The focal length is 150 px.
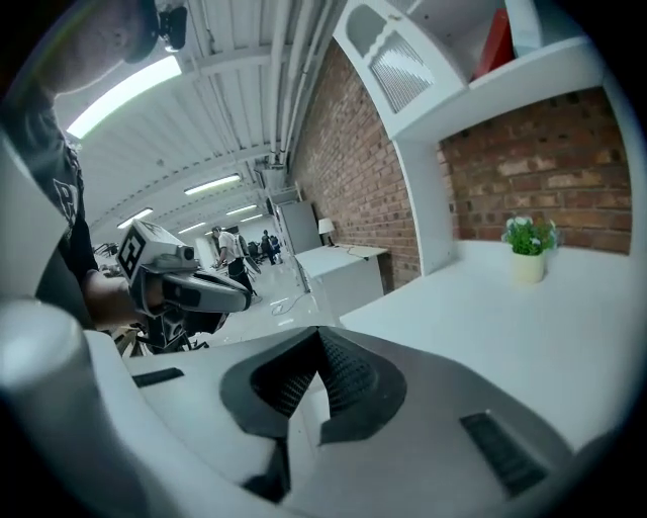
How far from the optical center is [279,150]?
2359 mm

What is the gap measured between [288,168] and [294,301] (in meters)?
2.915

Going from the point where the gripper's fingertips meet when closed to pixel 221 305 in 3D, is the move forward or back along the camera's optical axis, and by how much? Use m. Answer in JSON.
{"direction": "forward", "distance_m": 0.047}

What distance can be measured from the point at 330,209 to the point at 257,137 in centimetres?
196.9

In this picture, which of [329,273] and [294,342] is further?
[329,273]

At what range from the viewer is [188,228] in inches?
132.67

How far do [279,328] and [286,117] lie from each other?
2687mm

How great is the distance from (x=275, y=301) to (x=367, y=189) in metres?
2.246

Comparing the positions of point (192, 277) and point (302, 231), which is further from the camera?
point (302, 231)

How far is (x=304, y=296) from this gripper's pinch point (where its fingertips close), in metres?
2.445

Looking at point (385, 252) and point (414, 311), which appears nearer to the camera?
point (414, 311)

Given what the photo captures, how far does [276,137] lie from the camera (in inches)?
76.70

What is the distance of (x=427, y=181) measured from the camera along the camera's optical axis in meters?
0.479

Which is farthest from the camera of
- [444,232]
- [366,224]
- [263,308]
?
[263,308]

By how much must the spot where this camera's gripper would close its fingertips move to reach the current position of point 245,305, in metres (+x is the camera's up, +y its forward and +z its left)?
(-0.007, 0.061, 0.083)

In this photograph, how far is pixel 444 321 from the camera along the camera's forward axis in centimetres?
28.7

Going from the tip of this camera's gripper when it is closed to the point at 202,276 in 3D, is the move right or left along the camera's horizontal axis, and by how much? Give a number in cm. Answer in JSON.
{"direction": "left", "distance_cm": 16.5}

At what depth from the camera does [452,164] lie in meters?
0.486

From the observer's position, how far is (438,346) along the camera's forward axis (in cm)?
23.4

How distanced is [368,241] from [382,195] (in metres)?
0.466

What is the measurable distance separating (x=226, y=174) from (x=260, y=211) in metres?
1.229

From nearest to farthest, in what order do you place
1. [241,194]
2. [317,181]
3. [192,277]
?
1. [192,277]
2. [317,181]
3. [241,194]

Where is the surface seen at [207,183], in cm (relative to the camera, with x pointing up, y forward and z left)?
(139.0, 243.7, 219.6)

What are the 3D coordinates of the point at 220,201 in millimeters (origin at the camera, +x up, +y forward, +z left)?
(1390, 3497, 2608)

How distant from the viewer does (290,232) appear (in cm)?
243.0

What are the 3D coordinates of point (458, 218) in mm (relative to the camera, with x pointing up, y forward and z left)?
(169, 554, -639)

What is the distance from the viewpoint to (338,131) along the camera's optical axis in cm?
115.9
